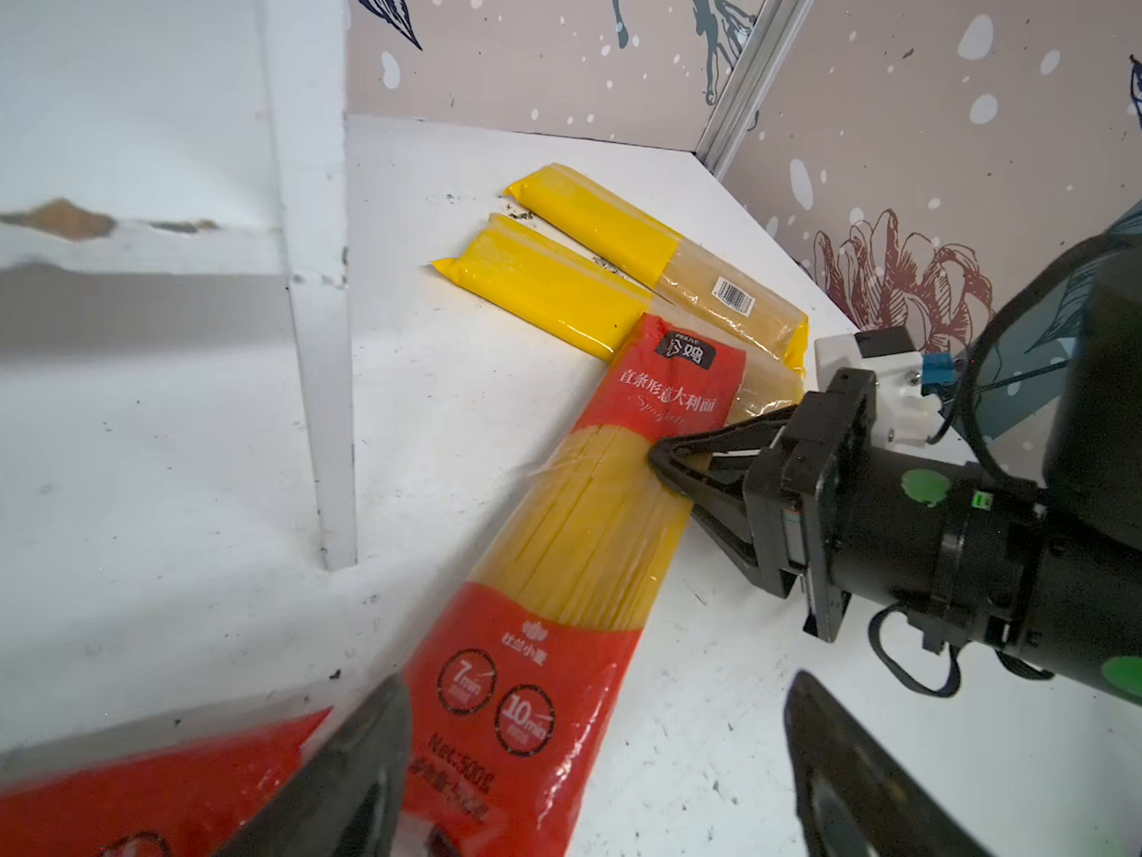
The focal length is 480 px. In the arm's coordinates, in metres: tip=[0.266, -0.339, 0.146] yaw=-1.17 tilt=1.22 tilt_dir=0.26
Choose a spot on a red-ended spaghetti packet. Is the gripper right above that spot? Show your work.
Red-ended spaghetti packet: at (514, 673)
Where the gripper would land: (490, 774)
Error right in the picture ≈ 0.005 m
Error up in the picture ≈ 0.029 m
Picture right, in the arm's axes = (cos(yaw), sin(yaw)) = (cos(-1.17), sin(-1.17)) = (0.390, -0.921)
Picture up, in the arm's axes = (-sin(yaw), cos(yaw)) = (0.921, 0.390)
Move = error right * picture right + error up * picture up = 0.005 * (0.390, -0.921) + 0.029 * (0.921, 0.390) = (0.029, 0.007) m
New position = tip + move = (0.266, -0.339) + (0.029, 0.007) = (0.295, -0.332) m
Length of the move = sqrt(0.029^2 + 0.007^2) = 0.030 m
Lined up (within 0.02 m)? 0.030 >= 0.02, so no
